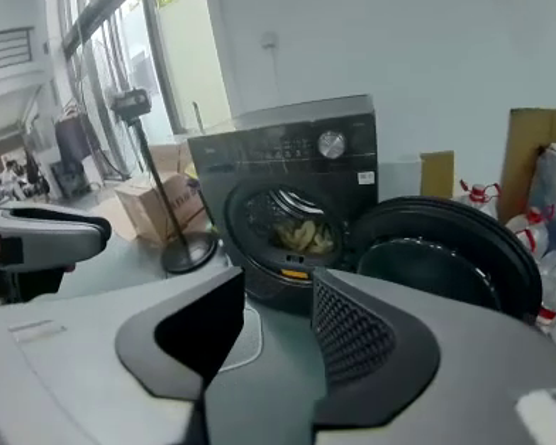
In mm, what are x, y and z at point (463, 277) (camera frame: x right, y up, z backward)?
(344, -122, -339)

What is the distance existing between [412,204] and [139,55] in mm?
2694

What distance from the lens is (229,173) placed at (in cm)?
63.9

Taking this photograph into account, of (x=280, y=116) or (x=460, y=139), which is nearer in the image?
(x=280, y=116)

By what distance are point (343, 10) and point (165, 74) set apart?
174.6 centimetres

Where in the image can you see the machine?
[294,194]

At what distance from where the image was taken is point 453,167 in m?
0.950

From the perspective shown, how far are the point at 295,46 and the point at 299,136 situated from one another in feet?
2.749

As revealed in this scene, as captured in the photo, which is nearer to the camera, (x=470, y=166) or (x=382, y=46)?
(x=382, y=46)

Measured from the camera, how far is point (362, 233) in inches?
19.92

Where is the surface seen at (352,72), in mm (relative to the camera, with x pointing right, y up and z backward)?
(391, 748, -882)

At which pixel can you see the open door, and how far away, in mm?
(450,251), 347 mm

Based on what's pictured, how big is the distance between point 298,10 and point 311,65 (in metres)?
0.316

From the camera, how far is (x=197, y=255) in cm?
139.2

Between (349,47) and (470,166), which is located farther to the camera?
(470,166)

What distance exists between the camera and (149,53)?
1515 mm

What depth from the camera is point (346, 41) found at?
0.790 metres

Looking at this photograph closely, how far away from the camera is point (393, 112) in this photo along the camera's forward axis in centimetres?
93.1

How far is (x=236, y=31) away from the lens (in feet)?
3.075
